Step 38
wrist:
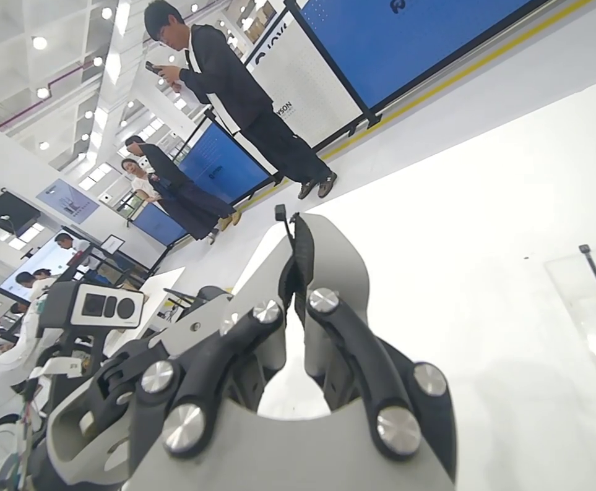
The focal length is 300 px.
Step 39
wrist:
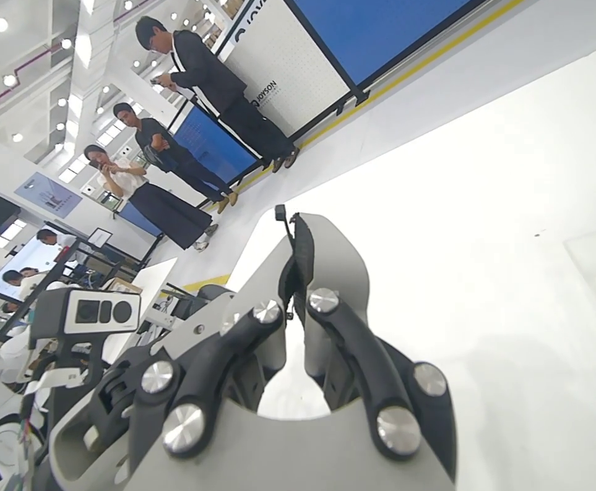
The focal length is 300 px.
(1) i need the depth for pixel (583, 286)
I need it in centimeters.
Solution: 19.4
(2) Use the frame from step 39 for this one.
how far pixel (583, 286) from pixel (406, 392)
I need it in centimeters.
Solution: 21.5
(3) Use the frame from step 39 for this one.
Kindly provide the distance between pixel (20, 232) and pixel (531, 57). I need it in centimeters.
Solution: 581.7
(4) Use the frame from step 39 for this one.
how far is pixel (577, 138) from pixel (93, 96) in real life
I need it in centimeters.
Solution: 614.1
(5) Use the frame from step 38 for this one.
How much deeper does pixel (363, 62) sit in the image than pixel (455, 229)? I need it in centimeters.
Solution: 176.7
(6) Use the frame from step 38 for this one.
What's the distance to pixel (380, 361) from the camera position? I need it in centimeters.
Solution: 7.0
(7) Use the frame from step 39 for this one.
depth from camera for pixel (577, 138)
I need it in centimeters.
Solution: 25.0
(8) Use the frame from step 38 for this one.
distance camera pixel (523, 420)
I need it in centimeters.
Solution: 18.1
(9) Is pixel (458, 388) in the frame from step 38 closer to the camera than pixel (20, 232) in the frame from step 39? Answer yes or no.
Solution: yes
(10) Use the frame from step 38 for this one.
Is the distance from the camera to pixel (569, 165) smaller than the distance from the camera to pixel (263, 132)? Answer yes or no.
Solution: yes
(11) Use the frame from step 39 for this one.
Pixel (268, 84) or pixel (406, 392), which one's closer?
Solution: pixel (406, 392)
